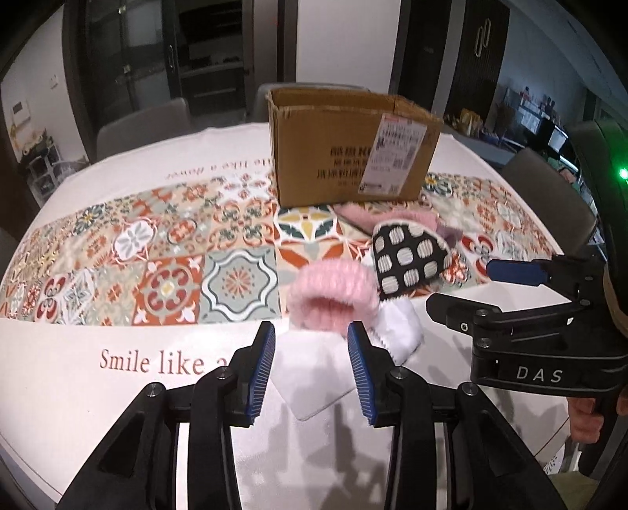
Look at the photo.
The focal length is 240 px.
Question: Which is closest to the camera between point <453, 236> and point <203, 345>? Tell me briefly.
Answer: Pretty sure it's point <203, 345>.

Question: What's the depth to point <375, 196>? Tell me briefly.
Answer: 349 mm from the camera.

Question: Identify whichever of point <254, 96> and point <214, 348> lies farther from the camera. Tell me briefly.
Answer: I think point <254, 96>.

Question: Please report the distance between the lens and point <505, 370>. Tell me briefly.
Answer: Approximately 68 mm.

